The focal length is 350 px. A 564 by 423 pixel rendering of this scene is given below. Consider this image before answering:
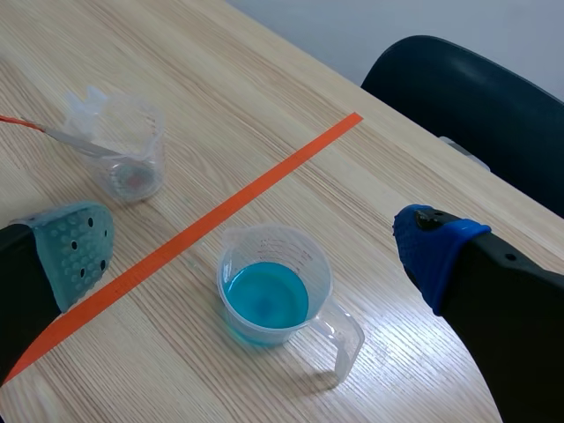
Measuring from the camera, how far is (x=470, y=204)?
480 mm

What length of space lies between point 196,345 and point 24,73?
0.465 metres

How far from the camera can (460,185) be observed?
1.634ft

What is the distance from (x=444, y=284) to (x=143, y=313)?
0.308 metres

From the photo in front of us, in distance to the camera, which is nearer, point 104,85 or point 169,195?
point 169,195

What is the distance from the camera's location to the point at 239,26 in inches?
25.16

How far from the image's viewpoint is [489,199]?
0.491 meters

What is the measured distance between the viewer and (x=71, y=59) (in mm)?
520

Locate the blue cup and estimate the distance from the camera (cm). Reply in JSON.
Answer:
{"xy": [272, 294], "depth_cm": 34.1}

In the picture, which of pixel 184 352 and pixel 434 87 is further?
pixel 434 87

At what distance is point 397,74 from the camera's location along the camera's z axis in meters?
0.609

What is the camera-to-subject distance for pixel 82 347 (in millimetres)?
304

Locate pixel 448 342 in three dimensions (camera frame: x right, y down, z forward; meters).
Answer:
(0.170, 0.141, 0.362)

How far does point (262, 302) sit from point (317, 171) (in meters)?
0.207

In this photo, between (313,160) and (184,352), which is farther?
(313,160)

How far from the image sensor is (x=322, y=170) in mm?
472

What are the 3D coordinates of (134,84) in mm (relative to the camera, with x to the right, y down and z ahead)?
(-228, -187, 510)

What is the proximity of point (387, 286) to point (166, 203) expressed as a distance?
27.1cm
